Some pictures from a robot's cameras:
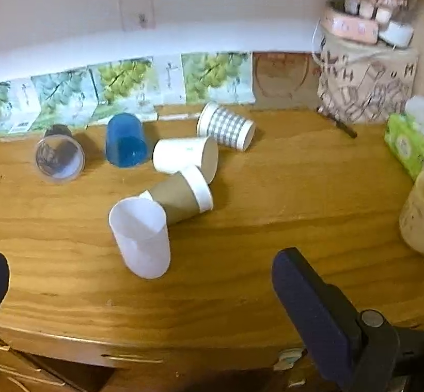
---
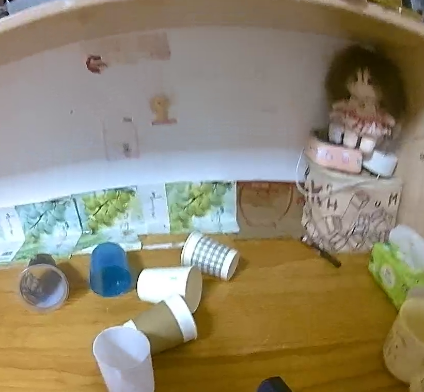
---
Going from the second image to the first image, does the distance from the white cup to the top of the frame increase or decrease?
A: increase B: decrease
B
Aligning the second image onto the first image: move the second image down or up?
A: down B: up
B
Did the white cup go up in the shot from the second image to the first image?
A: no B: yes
B
